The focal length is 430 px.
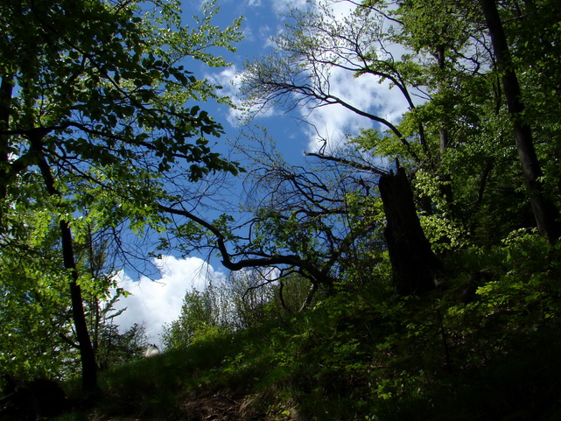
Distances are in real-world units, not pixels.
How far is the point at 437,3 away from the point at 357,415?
9.37 meters

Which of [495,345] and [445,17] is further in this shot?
[445,17]

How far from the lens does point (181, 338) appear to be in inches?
1099

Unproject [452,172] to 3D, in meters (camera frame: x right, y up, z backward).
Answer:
(5.68, 1.23, -14.05)

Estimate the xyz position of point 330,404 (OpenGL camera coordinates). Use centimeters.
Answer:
(54, -208, -448)

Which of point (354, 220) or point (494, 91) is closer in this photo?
point (354, 220)

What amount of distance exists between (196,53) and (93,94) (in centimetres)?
839

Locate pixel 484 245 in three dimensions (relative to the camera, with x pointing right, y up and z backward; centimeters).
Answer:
(521, -90, -1077)

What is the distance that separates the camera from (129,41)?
15.0 ft

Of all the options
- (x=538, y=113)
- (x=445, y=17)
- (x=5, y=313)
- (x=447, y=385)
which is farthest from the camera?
(x=5, y=313)

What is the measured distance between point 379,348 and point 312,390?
3.14 feet

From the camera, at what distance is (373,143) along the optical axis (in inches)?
718

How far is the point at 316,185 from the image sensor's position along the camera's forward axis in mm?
12780

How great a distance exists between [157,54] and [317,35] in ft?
30.7

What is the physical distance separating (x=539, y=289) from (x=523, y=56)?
4.34 metres

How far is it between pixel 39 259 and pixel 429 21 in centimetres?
1136

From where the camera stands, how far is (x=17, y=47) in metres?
4.94

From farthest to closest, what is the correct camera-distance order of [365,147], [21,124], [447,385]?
1. [365,147]
2. [21,124]
3. [447,385]

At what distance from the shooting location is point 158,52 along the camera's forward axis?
971cm

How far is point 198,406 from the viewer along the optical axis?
6044 millimetres

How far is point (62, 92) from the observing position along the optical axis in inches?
175

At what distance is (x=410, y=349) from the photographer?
190 inches

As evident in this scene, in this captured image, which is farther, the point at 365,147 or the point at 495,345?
the point at 365,147
